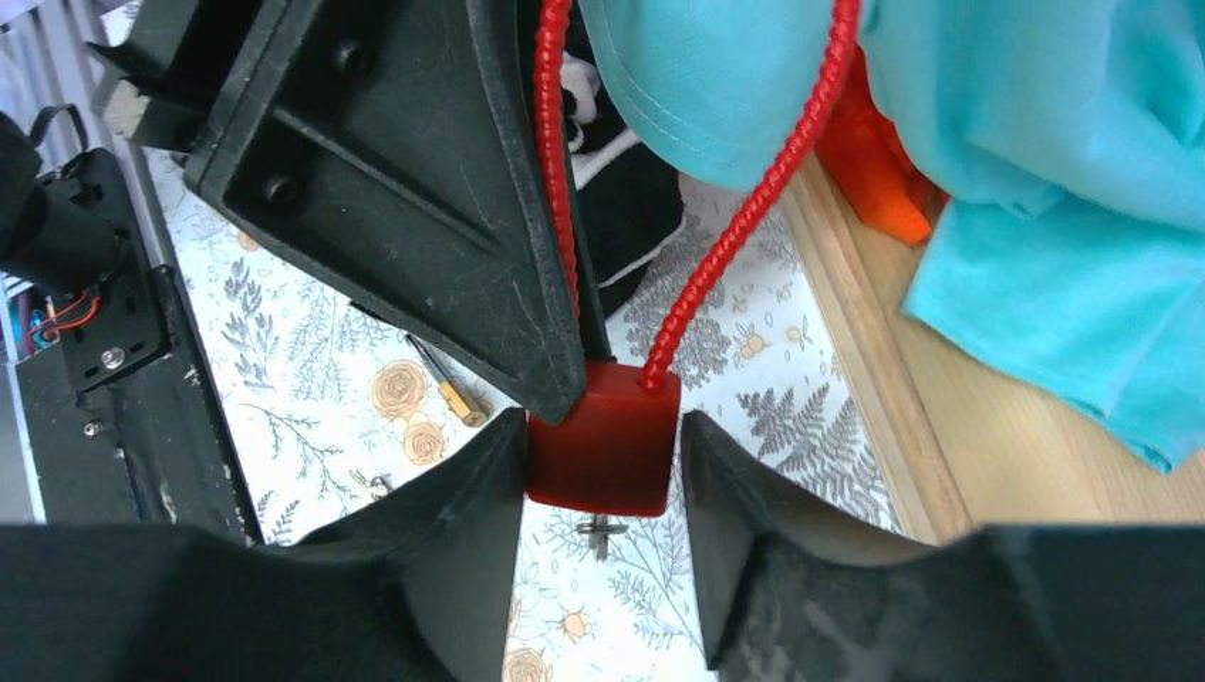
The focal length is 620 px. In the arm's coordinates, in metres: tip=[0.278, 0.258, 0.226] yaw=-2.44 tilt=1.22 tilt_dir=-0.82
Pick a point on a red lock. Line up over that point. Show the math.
Red lock: pixel (600, 462)
Where the gripper would land: (604, 423)
Offset right in the picture: about 0.001 m
Offset up in the picture: about -0.011 m
Picture right, in the arm's axes = (cos(yaw), sin(yaw)) = (cos(-2.44), sin(-2.44)) = (-0.764, -0.645)
Picture up, in the arm's axes = (-sin(yaw), cos(yaw)) = (0.645, -0.764)
Move = offset right * picture right + offset up * picture up = 0.001 * (-0.764, -0.645) + (-0.011) * (0.645, -0.764) = (-0.008, 0.008) m
New position = tip + move = (0.278, 0.258) + (-0.008, 0.008) = (0.270, 0.266) m
Distance to move = sqrt((-0.008)^2 + 0.008^2) = 0.011 m
Lined up already (within 0.02 m)? 0.011 < 0.02, so yes
